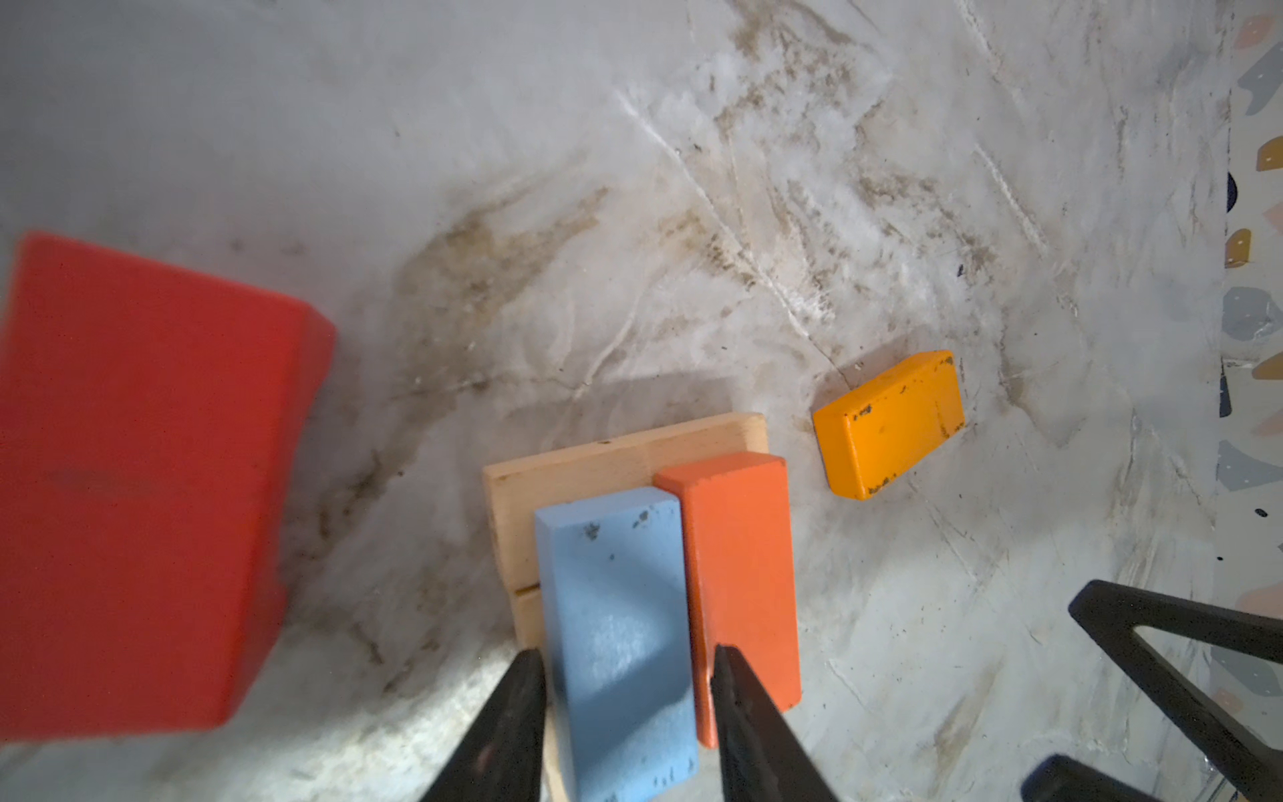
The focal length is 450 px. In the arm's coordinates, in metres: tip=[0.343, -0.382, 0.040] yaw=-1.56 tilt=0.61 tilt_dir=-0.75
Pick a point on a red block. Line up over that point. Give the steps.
Red block: at (162, 369)
Going straight down, the gripper lands at: (630, 681)
Gap right in the picture ≈ -0.070 m
Gap up in the picture ≈ 0.059 m
Picture right, in the arm's axes = (cos(yaw), sin(yaw)) = (cos(-1.56), sin(-1.56)) = (0.011, -1.000)
Picture up, in the arm's axes = (-sin(yaw), cos(yaw)) = (1.000, 0.011)
Move = gap right × picture right + gap up × picture up = -0.070 × (0.011, -1.000) + 0.059 × (1.000, 0.011) = (0.058, 0.071) m
New position = tip + move = (0.343, -0.382) + (0.058, 0.071) = (0.401, -0.311) m
Distance to move = √(0.058² + 0.071²) = 0.092 m
Lined up already (within 0.02 m)? 0.092 ≥ 0.02, so no
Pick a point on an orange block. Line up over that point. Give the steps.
Orange block: at (732, 491)
Going straight down, the gripper lands at: (630, 681)
Gap right in the picture ≈ 0.025 m
Gap up in the picture ≈ 0.036 m
Picture right, in the arm's axes = (cos(yaw), sin(yaw)) = (cos(-1.56), sin(-1.56)) = (0.011, -1.000)
Picture up, in the arm's axes = (-sin(yaw), cos(yaw)) = (1.000, 0.011)
Move = gap right × picture right + gap up × picture up = 0.025 × (0.011, -1.000) + 0.036 × (1.000, 0.011) = (0.036, -0.025) m
New position = tip + move = (0.343, -0.382) + (0.036, -0.025) = (0.379, -0.407) m
Distance to move = √(0.036² + (-0.025)²) = 0.044 m
Lined up already (within 0.02 m)? 0.044 ≥ 0.02, so no
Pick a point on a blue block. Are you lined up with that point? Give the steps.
Blue block: at (612, 563)
Going straight down, the gripper lands at: (630, 681)
Gap right in the picture ≈ -0.005 m
Gap up in the picture ≈ 0.024 m
Picture right, in the arm's axes = (cos(yaw), sin(yaw)) = (cos(-1.56), sin(-1.56)) = (0.011, -1.000)
Picture up, in the arm's axes = (-sin(yaw), cos(yaw)) = (1.000, 0.011)
Move = gap right × picture right + gap up × picture up = -0.005 × (0.011, -1.000) + 0.024 × (1.000, 0.011) = (0.024, 0.005) m
New position = tip + move = (0.343, -0.382) + (0.024, 0.005) = (0.367, -0.377) m
Distance to move = √(0.024² + 0.005²) = 0.025 m
Lined up (within 0.02 m)? 0.025 ≥ 0.02, so no
